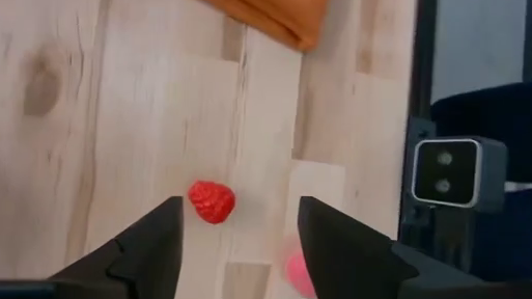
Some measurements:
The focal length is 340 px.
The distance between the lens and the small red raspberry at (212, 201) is 0.19 meters.
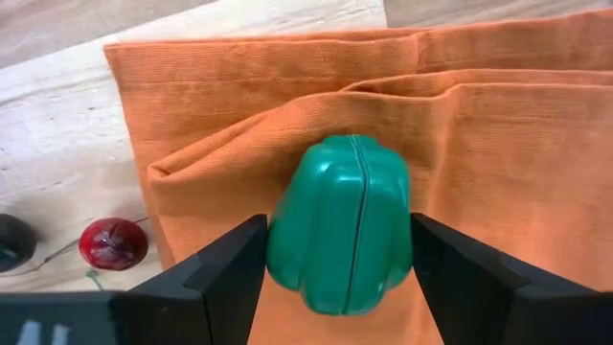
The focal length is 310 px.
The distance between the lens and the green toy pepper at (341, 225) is 0.08 meters.
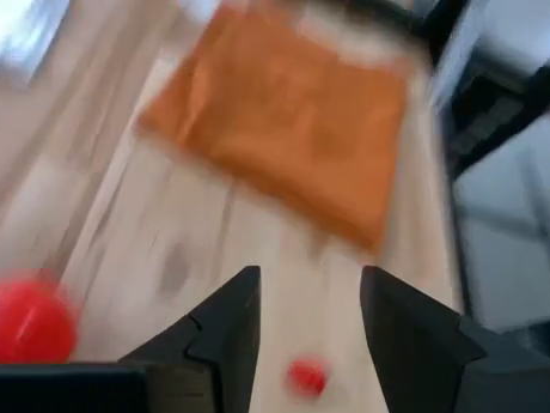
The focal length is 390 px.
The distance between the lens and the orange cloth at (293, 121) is 0.37 meters.
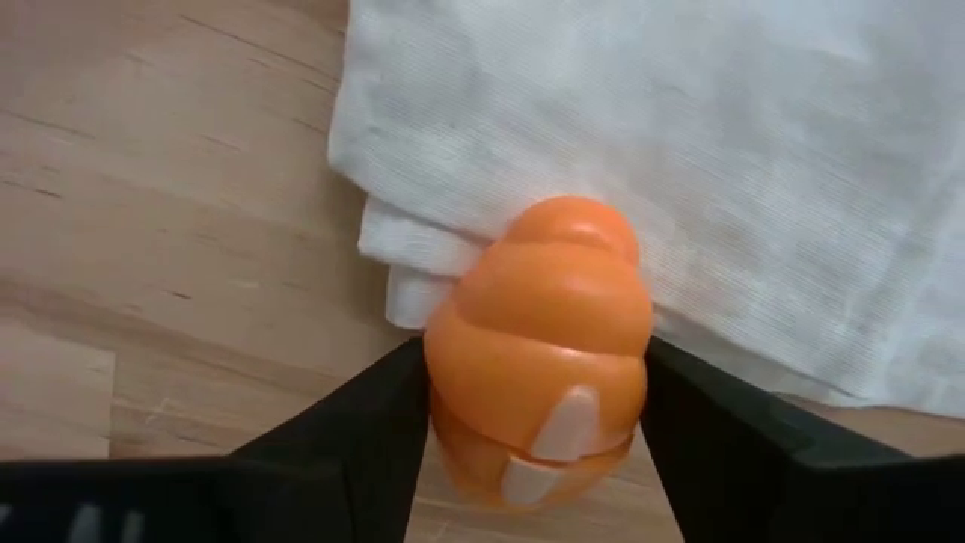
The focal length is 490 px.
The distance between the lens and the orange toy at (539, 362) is 0.08 meters.
